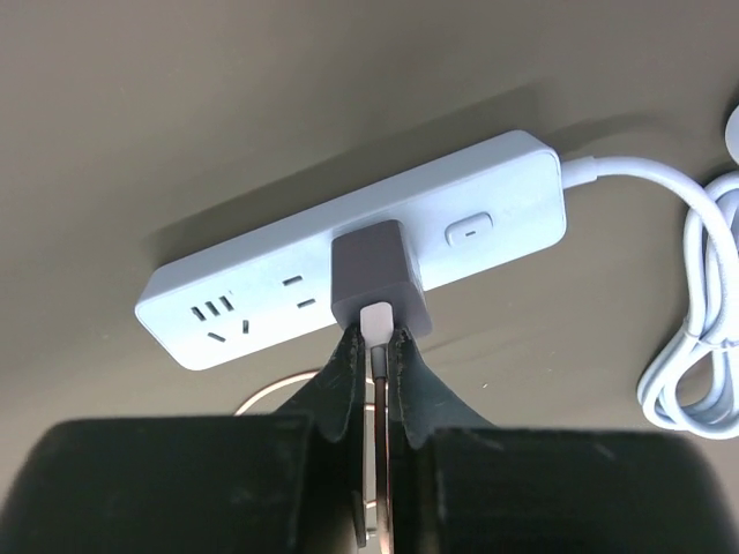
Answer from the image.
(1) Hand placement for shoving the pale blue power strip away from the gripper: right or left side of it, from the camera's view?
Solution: left
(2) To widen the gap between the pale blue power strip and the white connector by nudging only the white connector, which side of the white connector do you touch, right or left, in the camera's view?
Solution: right
